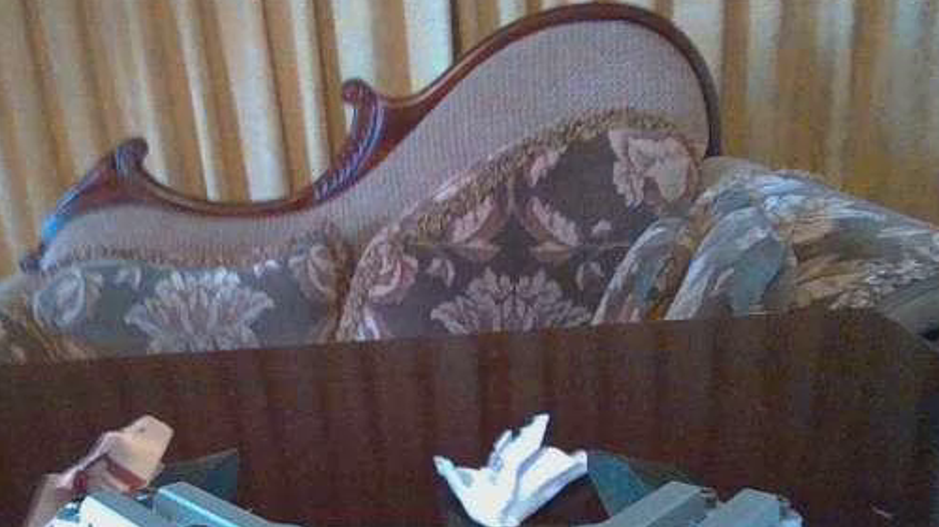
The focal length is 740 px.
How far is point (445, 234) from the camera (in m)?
1.504
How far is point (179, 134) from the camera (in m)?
2.303
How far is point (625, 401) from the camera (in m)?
0.479
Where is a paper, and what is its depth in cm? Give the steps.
Position in the image: (524, 473)
Edge pixels: (459, 499), (565, 454)
Size in the image = sqrt((565 - 459)^2 + (499 - 454)^2) = 115 px
Physical size ≈ 5.9 cm
Distance = focal length * physical size / size in the image = 740 * 5.9 / 115 = 38.0 cm
